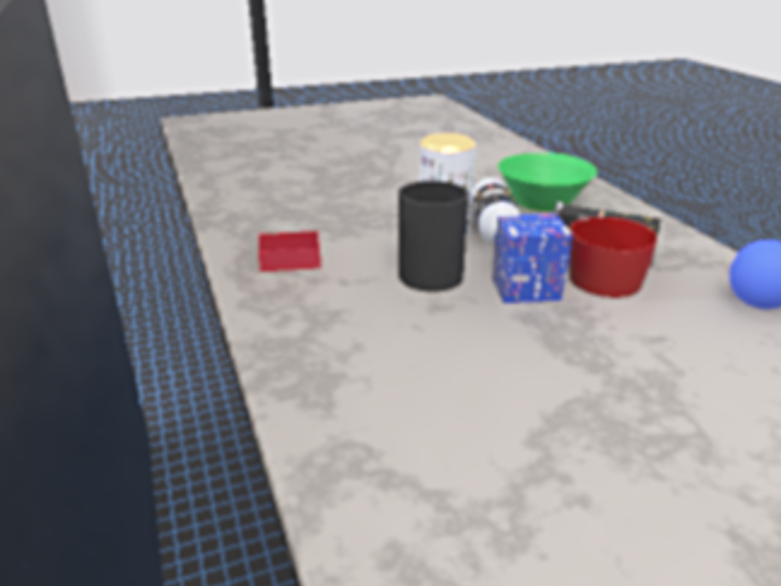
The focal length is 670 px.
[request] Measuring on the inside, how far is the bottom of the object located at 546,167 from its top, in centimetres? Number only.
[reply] 4.8
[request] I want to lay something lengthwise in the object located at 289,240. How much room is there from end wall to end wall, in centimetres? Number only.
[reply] 6.7
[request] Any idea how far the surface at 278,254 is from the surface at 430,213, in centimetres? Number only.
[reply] 18.8
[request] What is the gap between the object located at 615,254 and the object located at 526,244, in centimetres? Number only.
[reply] 1.7
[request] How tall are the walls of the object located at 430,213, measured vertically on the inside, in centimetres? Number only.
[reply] 9.6
